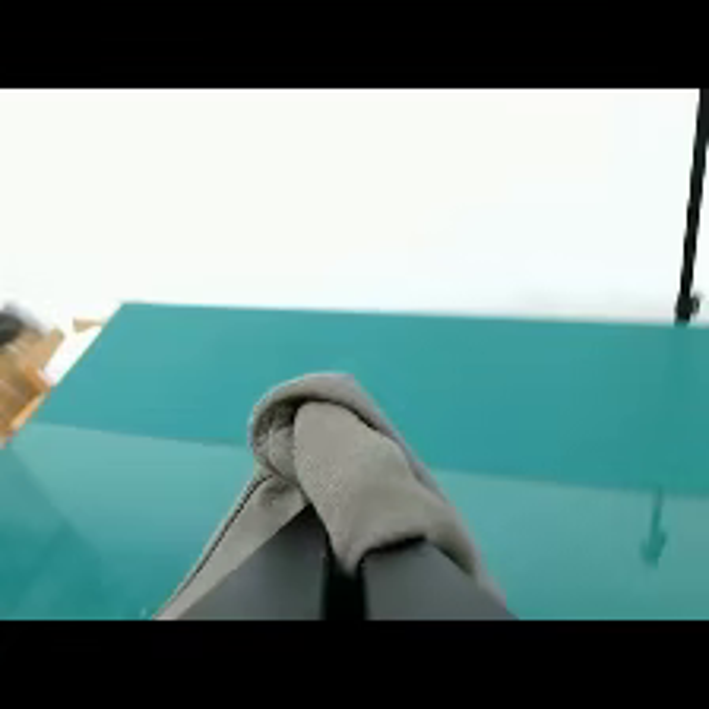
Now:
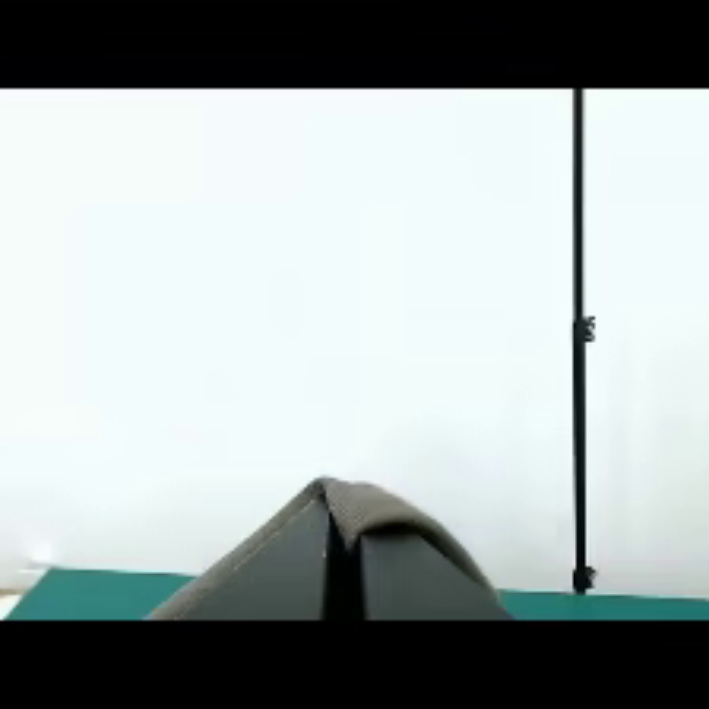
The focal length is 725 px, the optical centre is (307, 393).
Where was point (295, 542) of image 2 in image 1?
on the gripper
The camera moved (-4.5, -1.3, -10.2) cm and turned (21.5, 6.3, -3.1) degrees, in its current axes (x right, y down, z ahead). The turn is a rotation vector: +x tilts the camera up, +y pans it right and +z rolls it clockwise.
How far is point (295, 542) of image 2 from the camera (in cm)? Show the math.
Same point in image 1: it moves with the camera, so can't triangulate
Depth: about 16.6 cm
